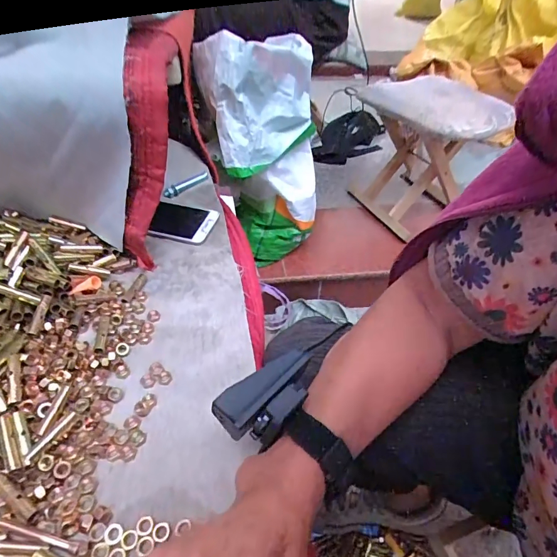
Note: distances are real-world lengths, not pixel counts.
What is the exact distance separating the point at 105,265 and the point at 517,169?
418 millimetres

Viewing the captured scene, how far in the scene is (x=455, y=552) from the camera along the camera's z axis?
63.9 centimetres

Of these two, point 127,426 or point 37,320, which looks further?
point 37,320

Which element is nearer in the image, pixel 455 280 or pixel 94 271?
pixel 455 280

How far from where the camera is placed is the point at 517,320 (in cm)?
26.8

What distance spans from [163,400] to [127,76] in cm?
29.8

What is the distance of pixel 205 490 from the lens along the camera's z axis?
0.971 feet

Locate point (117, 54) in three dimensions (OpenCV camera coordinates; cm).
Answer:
(-14.7, -20.4, 35.5)

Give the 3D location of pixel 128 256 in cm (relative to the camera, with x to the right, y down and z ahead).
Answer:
(-18.0, -2.7, 46.8)

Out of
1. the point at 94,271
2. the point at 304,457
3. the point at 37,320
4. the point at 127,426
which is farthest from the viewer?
the point at 94,271

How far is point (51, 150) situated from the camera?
39.5 cm

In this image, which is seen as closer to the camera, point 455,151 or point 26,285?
point 26,285

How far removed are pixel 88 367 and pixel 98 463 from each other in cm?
9.1

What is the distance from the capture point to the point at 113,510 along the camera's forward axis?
0.289 m

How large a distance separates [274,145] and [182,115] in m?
0.283

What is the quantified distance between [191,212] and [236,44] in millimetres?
285

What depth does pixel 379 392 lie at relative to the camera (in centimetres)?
28.7

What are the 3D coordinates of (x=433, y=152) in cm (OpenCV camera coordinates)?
(39.3, -32.0, 99.0)

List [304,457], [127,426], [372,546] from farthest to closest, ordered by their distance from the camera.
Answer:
[372,546] > [127,426] > [304,457]

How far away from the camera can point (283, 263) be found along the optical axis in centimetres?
93.5

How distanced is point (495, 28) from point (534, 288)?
2.182 m

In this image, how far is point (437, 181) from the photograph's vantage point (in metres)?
1.042

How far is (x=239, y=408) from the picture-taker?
0.832ft
